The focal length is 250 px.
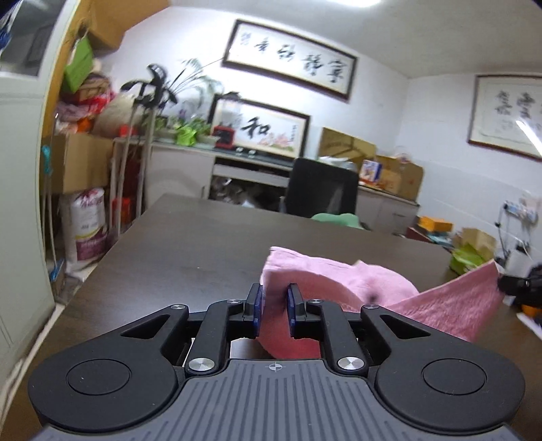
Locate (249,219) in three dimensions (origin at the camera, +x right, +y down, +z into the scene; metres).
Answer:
(-0.063, -0.022, 0.572)

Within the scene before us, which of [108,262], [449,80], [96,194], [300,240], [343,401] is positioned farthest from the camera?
[449,80]

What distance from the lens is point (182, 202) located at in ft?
1.904

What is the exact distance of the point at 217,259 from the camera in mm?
359

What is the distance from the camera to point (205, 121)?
75.60 inches

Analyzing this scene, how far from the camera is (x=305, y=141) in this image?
2.135m

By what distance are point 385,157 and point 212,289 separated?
216.9 cm

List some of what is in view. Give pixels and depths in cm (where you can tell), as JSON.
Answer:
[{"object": "pink towel", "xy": [339, 285]}, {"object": "dark counter", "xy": [190, 251], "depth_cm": 36.1}]

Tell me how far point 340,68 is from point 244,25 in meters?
0.964

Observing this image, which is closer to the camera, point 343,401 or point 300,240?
point 343,401

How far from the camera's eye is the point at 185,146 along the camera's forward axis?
1.485 m

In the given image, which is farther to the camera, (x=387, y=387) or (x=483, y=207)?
(x=483, y=207)

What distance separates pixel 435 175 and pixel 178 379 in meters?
2.231

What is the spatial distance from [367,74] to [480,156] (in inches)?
52.86

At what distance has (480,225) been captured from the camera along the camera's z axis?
129.7 cm

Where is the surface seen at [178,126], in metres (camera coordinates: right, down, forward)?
(-0.693, -0.721, 1.575)

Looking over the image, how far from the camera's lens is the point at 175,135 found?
1.488 meters

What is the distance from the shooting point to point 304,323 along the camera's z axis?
0.325 ft
